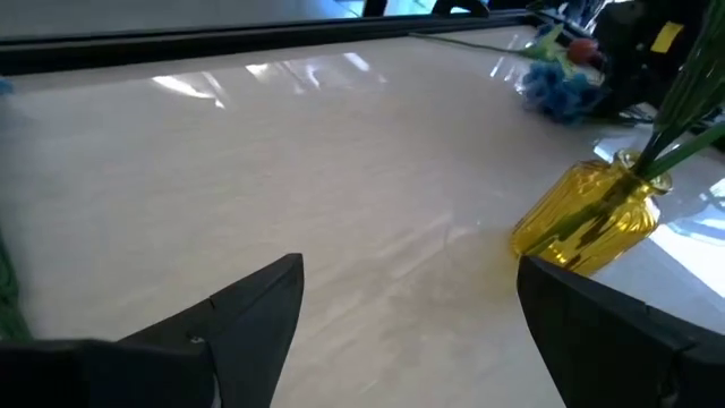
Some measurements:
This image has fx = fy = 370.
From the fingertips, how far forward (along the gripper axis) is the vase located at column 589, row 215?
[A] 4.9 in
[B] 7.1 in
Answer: [A]
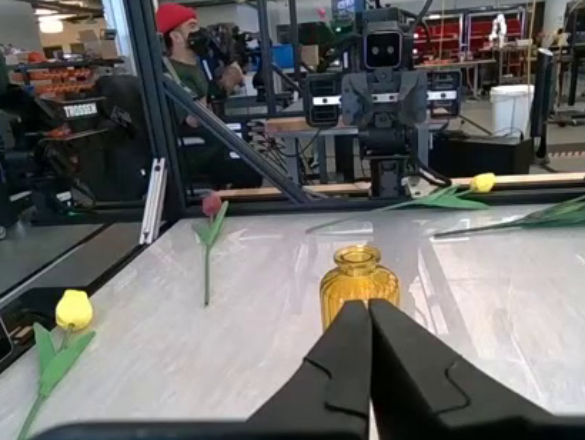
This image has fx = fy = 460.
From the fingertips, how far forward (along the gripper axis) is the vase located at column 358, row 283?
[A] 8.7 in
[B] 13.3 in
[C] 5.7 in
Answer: [A]
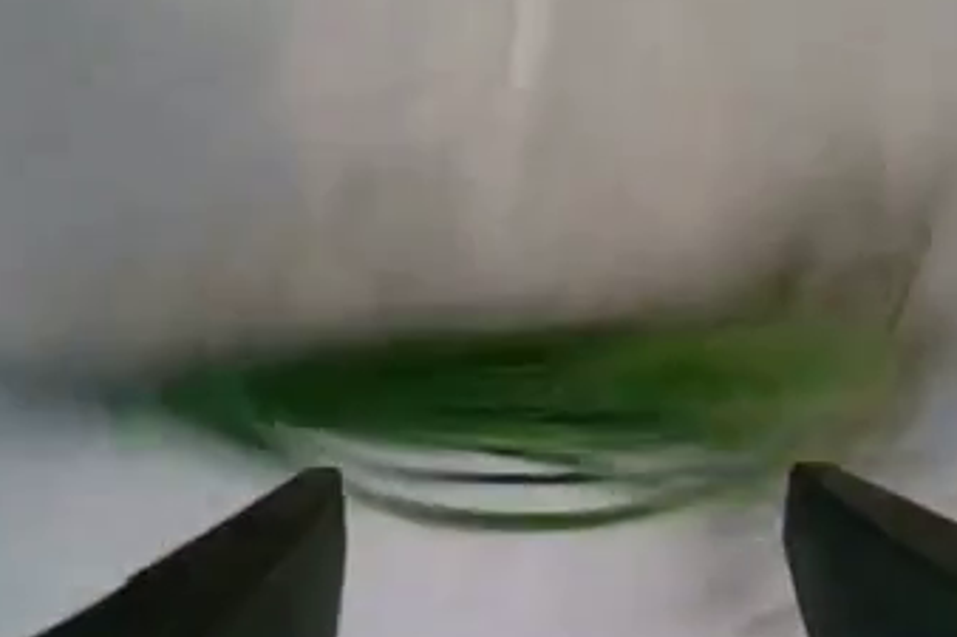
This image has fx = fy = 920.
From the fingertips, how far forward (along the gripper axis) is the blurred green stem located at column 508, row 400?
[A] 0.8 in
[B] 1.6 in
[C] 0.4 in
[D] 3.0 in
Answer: [D]
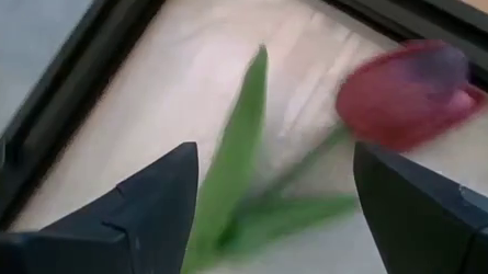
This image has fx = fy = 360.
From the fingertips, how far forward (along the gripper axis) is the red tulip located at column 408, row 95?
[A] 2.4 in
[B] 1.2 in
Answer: [B]
